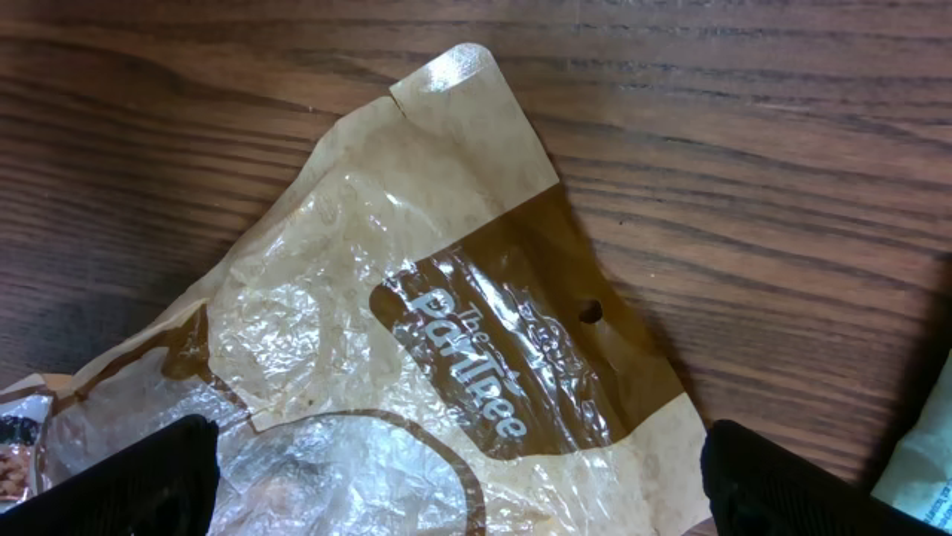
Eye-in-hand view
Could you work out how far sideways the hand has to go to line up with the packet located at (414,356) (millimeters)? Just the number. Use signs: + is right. -17
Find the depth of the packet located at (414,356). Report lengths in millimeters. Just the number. 139
